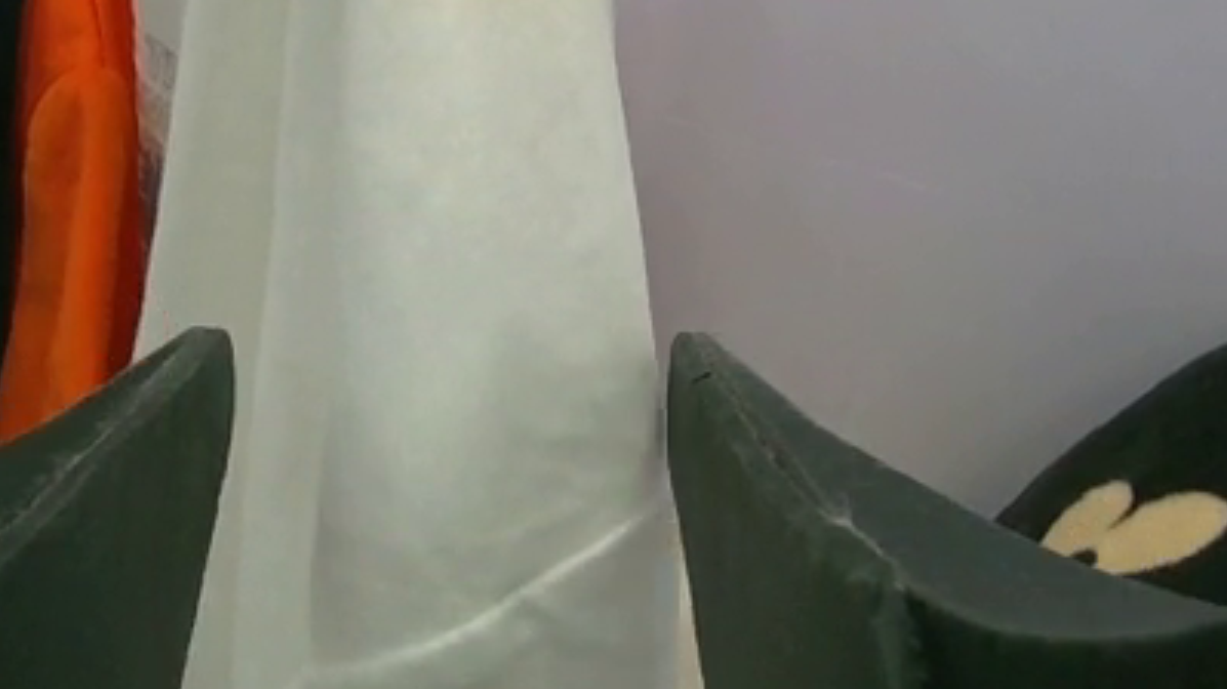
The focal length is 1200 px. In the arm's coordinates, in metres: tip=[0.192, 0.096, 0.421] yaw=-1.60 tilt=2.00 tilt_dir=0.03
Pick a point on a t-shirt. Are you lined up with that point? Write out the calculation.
T-shirt: pixel (416, 183)
Where the gripper would land, going straight down: (446, 362)
Offset right in the picture ≈ -0.006 m
Offset up in the picture ≈ -0.001 m
Picture right, in the arm's axes = (cos(yaw), sin(yaw)) = (cos(-1.60), sin(-1.60)) = (-0.029, -1.000)
Picture up, in the arm's axes = (-sin(yaw), cos(yaw)) = (1.000, -0.029)
Move = offset right * picture right + offset up * picture up = -0.006 * (-0.029, -1.000) + (-0.001) * (1.000, -0.029) = (-0.001, 0.006) m
New position = tip + move = (0.192, 0.096) + (-0.001, 0.006) = (0.191, 0.102) m
Length of the move = sqrt((-0.001)^2 + 0.006^2) = 0.006 m
Lined up (within 0.02 m)? 0.006 < 0.02, so yes
